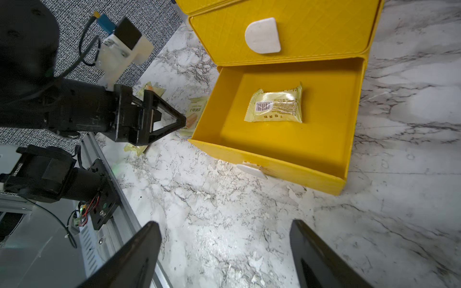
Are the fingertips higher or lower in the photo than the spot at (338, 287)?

higher

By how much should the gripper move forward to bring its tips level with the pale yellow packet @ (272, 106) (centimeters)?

approx. 17.0 centimeters

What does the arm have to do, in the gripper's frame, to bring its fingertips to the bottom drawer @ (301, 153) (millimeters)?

right: 102 millimeters; down: 24 millimeters; forward: 124 millimeters

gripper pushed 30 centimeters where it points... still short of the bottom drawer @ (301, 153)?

no

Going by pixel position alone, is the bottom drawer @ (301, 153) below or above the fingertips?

above

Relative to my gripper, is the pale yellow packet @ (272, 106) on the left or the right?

right

